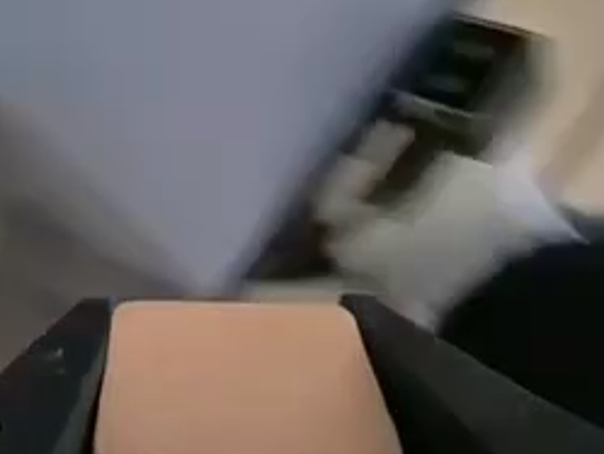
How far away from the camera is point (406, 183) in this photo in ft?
1.001

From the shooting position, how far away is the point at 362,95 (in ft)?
1.068

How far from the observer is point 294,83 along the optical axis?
30.2 cm

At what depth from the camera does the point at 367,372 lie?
88 mm

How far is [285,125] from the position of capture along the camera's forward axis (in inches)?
12.03

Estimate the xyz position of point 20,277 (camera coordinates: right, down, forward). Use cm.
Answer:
(-9.0, 1.7, 24.1)

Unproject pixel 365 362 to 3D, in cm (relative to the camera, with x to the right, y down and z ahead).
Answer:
(0.6, 1.5, 8.9)

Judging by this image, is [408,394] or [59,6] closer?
[408,394]

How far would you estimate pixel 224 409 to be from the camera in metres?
0.082

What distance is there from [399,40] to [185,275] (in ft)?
0.432

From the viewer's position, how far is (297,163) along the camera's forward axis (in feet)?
1.050

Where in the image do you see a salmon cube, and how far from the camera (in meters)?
(246,389), 0.085 meters

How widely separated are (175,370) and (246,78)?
0.685 ft

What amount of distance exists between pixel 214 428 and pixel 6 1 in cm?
16.7

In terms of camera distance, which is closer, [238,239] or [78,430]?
[78,430]

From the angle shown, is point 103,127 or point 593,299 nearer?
point 103,127

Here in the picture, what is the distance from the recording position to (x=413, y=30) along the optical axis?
333 mm

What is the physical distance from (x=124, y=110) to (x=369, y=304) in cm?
16.7
